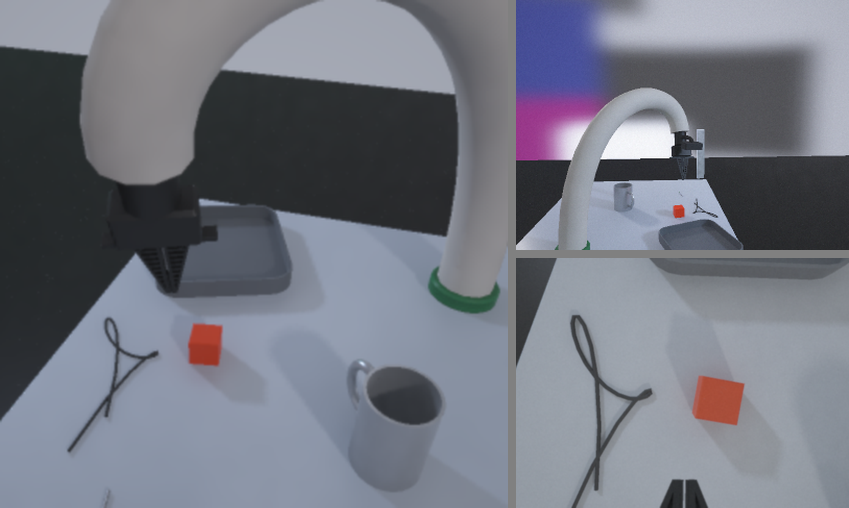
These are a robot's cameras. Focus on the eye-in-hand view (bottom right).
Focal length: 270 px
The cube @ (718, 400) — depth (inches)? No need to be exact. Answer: 8 in.
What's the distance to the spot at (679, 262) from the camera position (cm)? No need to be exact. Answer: 21 cm.
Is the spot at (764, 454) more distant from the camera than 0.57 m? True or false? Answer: False.
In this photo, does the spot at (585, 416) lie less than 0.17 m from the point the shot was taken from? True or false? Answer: False.
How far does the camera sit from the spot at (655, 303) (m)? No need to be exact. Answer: 0.24 m.
